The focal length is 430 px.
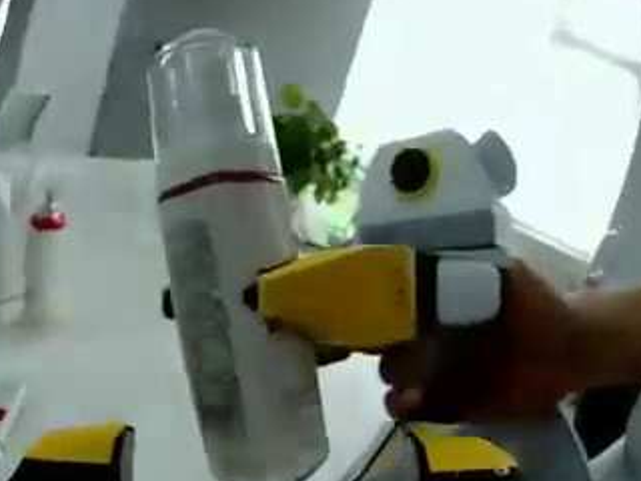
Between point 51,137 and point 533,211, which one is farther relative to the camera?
point 51,137

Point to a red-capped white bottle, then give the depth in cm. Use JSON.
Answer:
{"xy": [45, 261], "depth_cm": 39.7}

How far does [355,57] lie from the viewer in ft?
8.301

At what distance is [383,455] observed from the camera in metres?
0.419

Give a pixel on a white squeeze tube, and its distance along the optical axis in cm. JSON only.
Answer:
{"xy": [5, 241], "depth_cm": 34.8}

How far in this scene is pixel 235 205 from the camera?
0.096 m

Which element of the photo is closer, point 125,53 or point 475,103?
point 475,103

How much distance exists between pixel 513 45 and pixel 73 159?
2.303 m

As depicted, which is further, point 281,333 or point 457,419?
point 457,419

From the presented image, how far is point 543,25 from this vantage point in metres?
2.001

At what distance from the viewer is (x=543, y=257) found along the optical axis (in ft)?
6.884

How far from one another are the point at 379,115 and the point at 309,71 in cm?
57.8

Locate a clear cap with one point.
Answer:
[207, 101]

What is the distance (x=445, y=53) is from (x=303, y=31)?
980 mm

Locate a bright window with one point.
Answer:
[507, 85]

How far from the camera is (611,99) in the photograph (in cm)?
187.6

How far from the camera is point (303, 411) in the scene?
0.319 ft

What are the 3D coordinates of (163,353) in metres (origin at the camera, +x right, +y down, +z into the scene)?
(-0.182, 0.133, 0.461)

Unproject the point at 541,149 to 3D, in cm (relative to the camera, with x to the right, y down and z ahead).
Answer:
(124.6, -50.2, 211.2)

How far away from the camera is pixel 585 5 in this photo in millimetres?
1849

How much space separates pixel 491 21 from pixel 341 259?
262.8 centimetres
